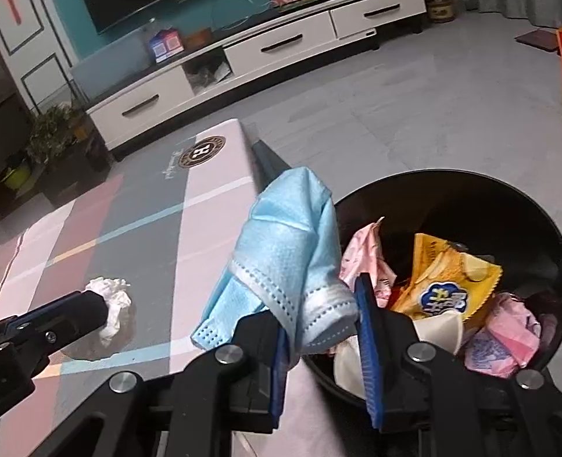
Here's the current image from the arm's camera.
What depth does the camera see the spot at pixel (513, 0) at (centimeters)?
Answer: ~155.5 centimeters
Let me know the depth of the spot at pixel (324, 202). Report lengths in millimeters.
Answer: ~128 millimeters
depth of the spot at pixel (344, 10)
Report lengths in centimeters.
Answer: ~165.4 centimeters
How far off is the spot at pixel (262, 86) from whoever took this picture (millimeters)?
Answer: ~1883 millimeters
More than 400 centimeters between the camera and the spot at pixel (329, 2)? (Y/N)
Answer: N
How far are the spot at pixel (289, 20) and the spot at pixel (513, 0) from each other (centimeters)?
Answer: ~146.0 centimeters
